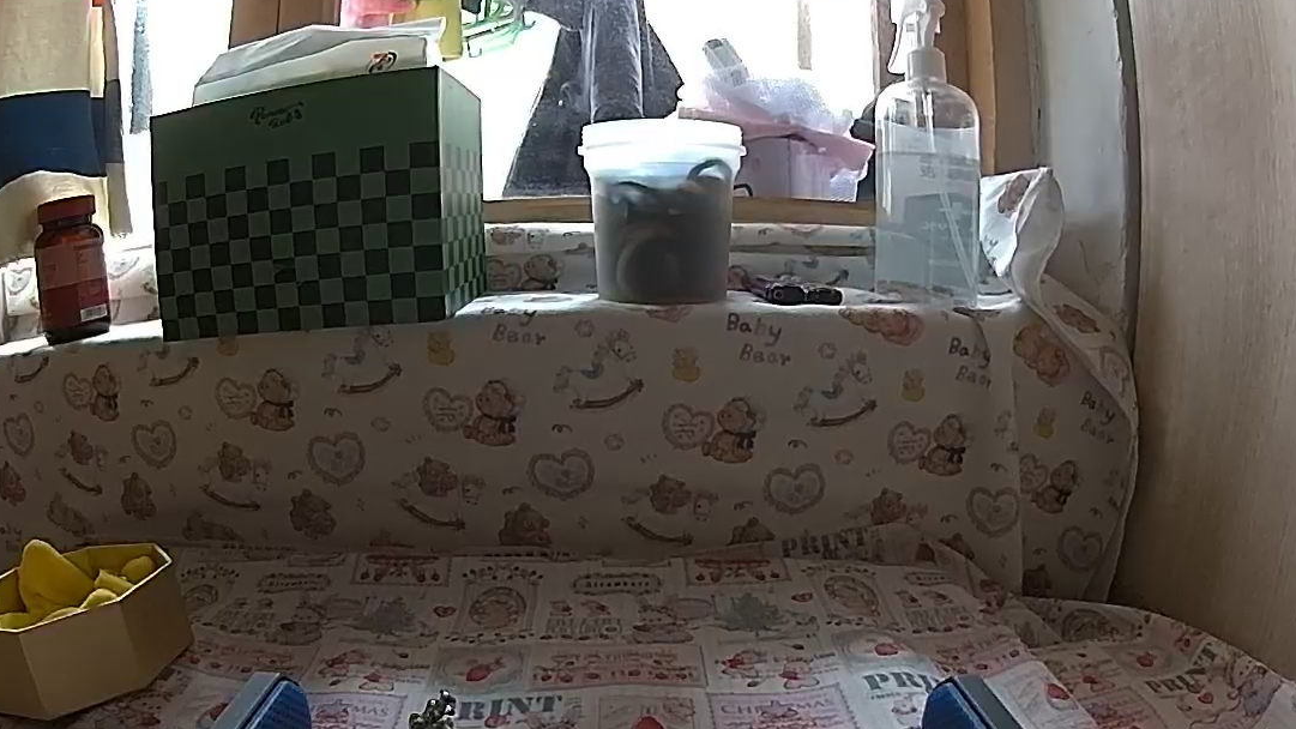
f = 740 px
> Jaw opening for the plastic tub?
7.8 cm
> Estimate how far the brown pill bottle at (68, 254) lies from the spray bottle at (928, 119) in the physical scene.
57.7 cm
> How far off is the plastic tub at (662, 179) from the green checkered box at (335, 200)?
17.4 cm
